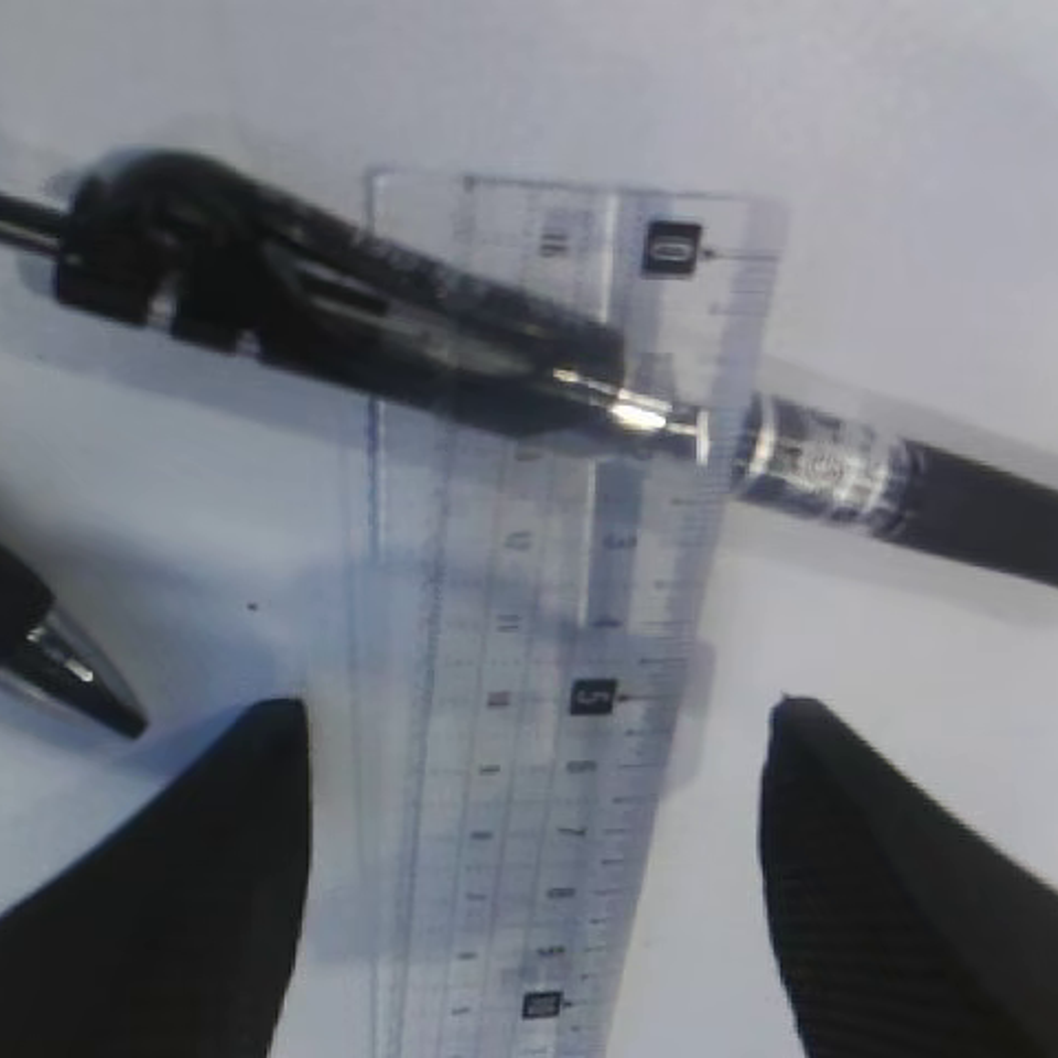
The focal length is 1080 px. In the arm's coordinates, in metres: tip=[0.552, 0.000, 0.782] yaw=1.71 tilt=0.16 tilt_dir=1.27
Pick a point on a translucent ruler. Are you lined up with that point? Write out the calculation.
Translucent ruler: at (538, 660)
Spot straight below the gripper: (531, 746)
Error right in the image ≈ 0.001 m
Error up in the image ≈ 0.011 m
Image right, in the arm's axes = (cos(yaw), sin(yaw)) = (cos(1.71), sin(1.71)) = (-0.139, 0.990)
Image up, in the arm's axes = (-sin(yaw), cos(yaw)) = (-0.990, -0.139)
Move = error right · image right + error up · image up = 0.001 · (-0.139, 0.990) + 0.011 · (-0.990, -0.139) = (-0.011, -0.001) m
Goal = tip + move = (0.552, 0.000) + (-0.011, -0.001) = (0.541, -0.001) m
Length of the move = √((-0.011)² + (-0.001)²) = 0.011 m
Lined up (within 0.02 m)? 0.011 < 0.02, so yes
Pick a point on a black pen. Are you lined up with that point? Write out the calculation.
Black pen: at (472, 331)
Spot straight below the gripper: (531, 746)
Error right in the image ≈ -0.007 m
Error up in the image ≈ 0.051 m
Image right, in the arm's axes = (cos(yaw), sin(yaw)) = (cos(1.71), sin(1.71)) = (-0.139, 0.990)
Image up, in the arm's axes = (-sin(yaw), cos(yaw)) = (-0.990, -0.139)
Move = error right · image right + error up · image up = -0.007 · (-0.139, 0.990) + 0.051 · (-0.990, -0.139) = (-0.050, -0.014) m
Goal = tip + move = (0.552, 0.000) + (-0.050, -0.014) = (0.502, -0.014) m
Length of the move = √((-0.050)² + (-0.014)²) = 0.052 m
Lined up (within 0.02 m)? 0.052 ≥ 0.02, so no
